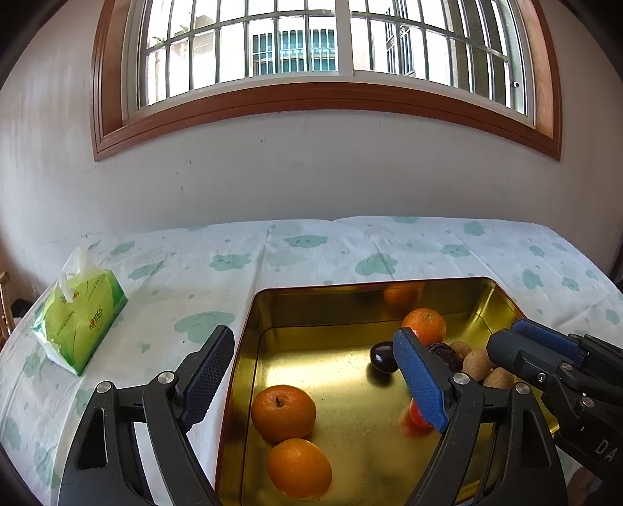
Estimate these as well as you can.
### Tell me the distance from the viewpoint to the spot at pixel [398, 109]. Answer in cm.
Approximately 43.4 cm.

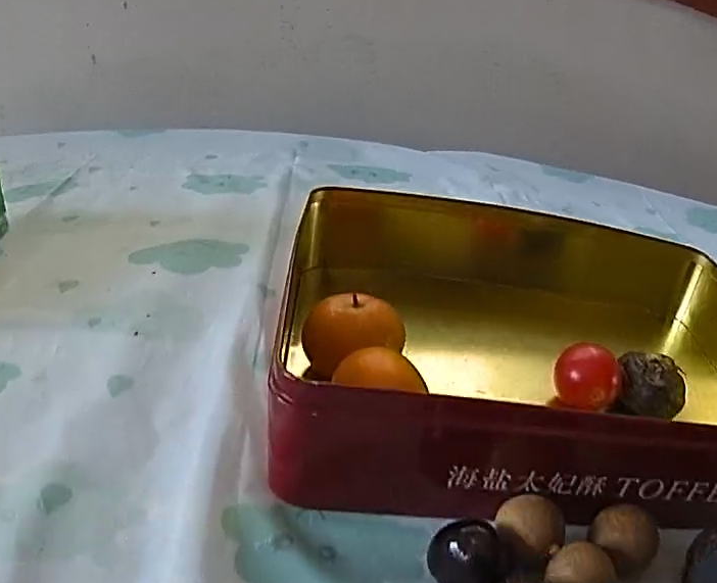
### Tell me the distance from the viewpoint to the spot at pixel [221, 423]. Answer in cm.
Approximately 23.2 cm.

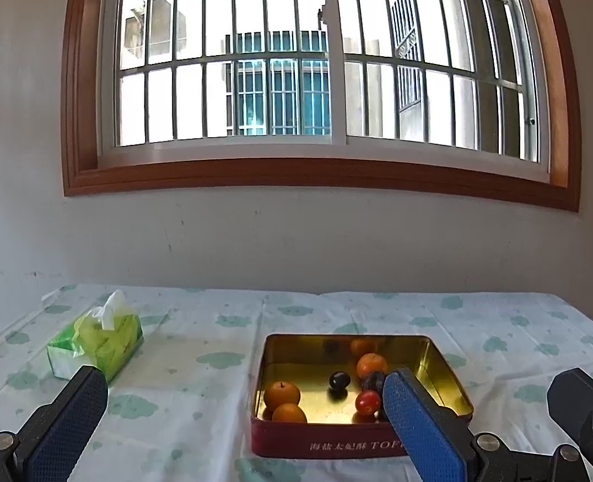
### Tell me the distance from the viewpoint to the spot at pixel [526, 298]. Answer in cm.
Approximately 70.6 cm.

